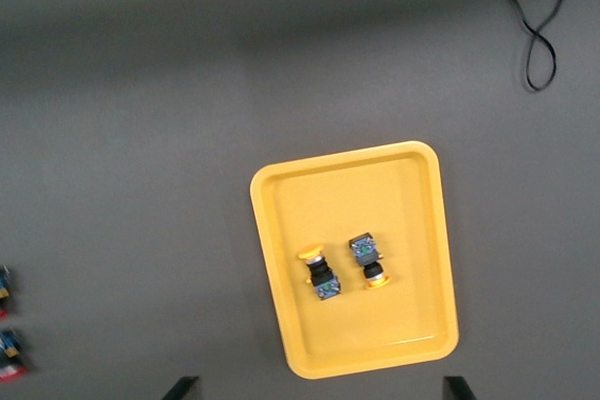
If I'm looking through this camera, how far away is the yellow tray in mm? 605 millimeters
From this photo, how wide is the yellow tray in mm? 265 millimeters
